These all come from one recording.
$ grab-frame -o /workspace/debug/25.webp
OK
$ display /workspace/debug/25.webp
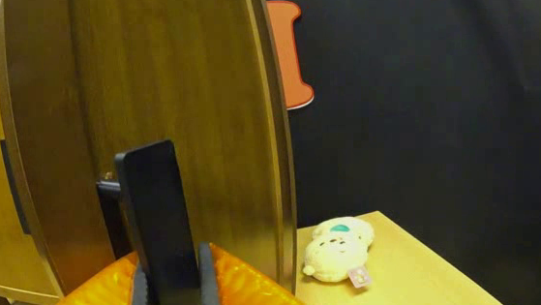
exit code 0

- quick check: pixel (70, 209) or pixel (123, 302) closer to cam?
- Pixel (123, 302) is closest.
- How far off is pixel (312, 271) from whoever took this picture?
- The depth is 82.1cm.
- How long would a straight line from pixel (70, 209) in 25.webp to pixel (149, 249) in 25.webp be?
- I'd say 4.6cm.
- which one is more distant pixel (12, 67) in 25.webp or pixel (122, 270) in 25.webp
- Pixel (122, 270) in 25.webp is farther.
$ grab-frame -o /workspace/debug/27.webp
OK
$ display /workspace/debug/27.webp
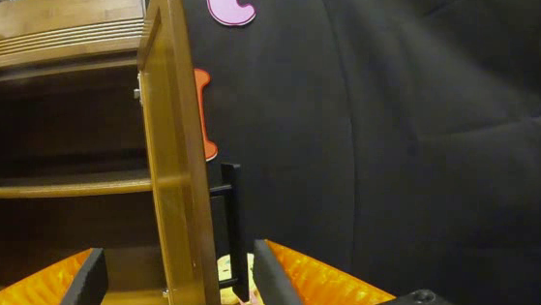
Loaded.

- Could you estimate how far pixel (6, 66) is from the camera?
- Pixel (6, 66) sits about 32.4cm away.
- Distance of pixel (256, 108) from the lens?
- Somewhere near 89.0cm.
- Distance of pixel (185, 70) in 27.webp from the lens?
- About 17.6cm from the camera.
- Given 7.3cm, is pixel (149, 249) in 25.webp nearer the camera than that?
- no
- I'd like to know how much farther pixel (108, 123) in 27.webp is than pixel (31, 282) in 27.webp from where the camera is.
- 57.9cm.
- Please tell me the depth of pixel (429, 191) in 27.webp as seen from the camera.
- That's 78.1cm.
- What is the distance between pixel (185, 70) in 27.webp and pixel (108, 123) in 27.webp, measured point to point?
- Around 59.2cm, point to point.
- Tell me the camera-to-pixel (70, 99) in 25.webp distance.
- 11.6cm, roughly.
